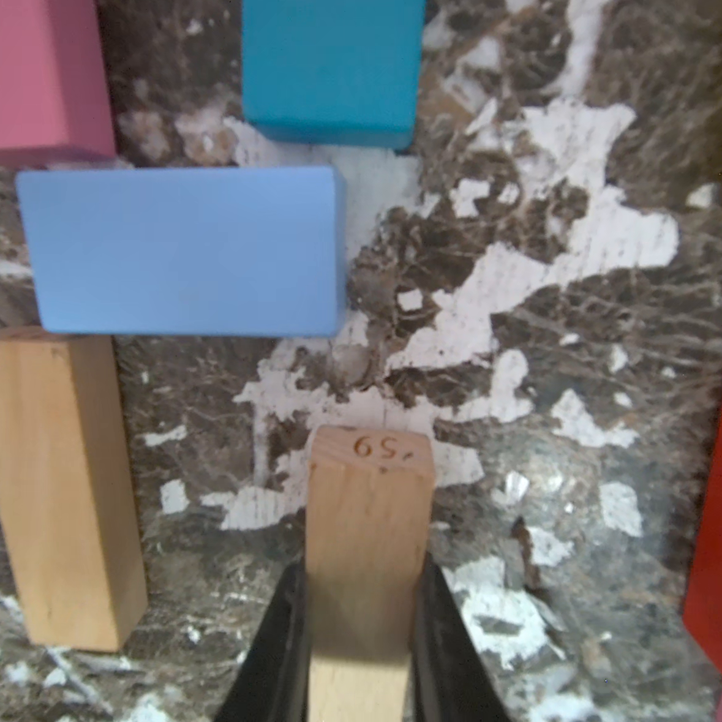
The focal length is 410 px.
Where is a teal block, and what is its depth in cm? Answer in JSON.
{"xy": [332, 41], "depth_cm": 6.7}
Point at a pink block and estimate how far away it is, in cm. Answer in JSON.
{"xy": [1, 49], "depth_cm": 7.1}
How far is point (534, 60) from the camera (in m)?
0.078
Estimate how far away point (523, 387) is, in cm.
9.3
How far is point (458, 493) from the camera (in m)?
0.100
